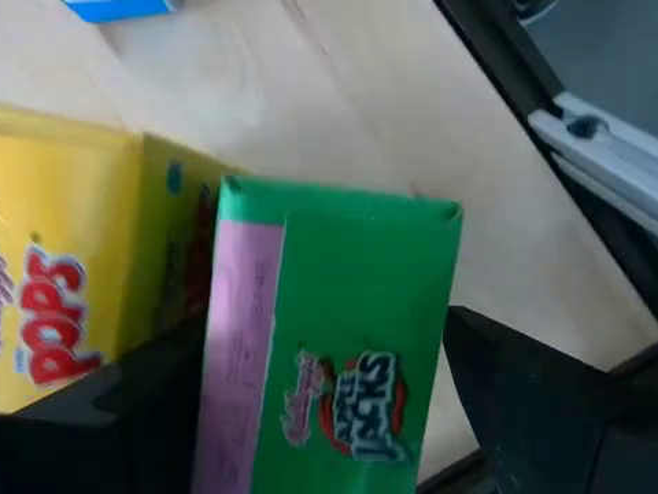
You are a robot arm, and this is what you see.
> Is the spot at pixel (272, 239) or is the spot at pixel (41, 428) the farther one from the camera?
the spot at pixel (272, 239)
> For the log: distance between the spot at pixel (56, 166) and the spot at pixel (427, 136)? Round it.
roughly 16 centimetres
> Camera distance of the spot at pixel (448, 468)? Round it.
roughly 20 centimetres
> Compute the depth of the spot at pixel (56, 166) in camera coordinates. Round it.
roughly 7 centimetres
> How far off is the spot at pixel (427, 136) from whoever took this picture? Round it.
roughly 20 centimetres
